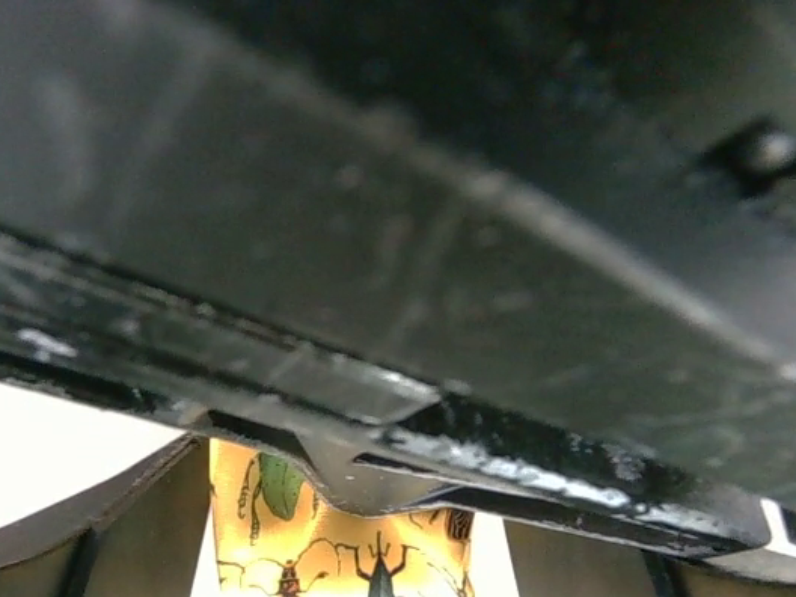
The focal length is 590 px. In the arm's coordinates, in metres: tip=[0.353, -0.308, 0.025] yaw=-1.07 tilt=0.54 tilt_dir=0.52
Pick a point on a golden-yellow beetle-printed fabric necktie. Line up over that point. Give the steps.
Golden-yellow beetle-printed fabric necktie: at (327, 572)
Spot straight below the gripper: (353, 438)
Error right in the picture ≈ -0.005 m
Error up in the picture ≈ -0.012 m
Picture right, in the arm's axes = (cos(yaw), sin(yaw)) = (cos(-1.07), sin(-1.07)) = (0.480, -0.877)
Picture up, in the arm's axes = (-sin(yaw), cos(yaw)) = (0.877, 0.480)
Move = error right * picture right + error up * picture up = -0.005 * (0.480, -0.877) + (-0.012) * (0.877, 0.480) = (-0.013, -0.001) m
Goal = tip + move = (0.353, -0.308) + (-0.013, -0.001) = (0.340, -0.309) m
Distance to move = sqrt((-0.013)^2 + (-0.001)^2) = 0.013 m
Already lined up (within 0.02 m)? 0.013 < 0.02, so yes
